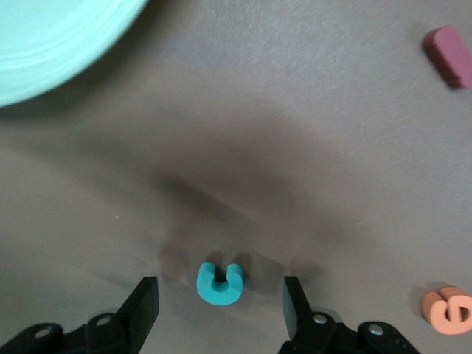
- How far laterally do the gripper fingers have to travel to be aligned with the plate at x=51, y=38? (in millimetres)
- Left 64 mm.
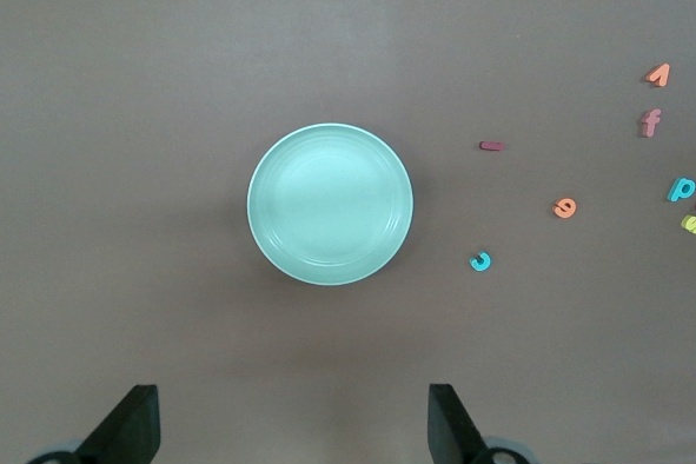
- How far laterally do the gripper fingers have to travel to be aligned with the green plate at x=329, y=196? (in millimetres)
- Right 16 mm.
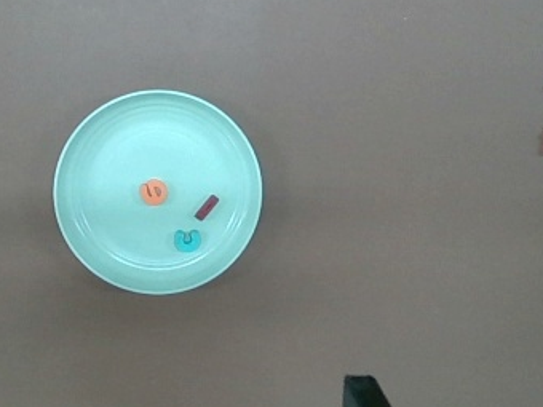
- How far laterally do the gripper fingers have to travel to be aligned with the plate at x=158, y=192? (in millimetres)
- Left 32 mm.
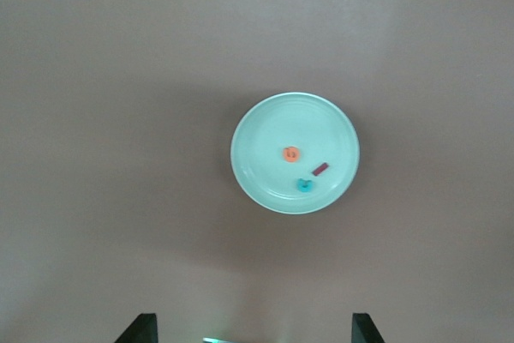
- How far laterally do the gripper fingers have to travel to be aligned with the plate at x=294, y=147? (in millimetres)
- Right 38 mm.
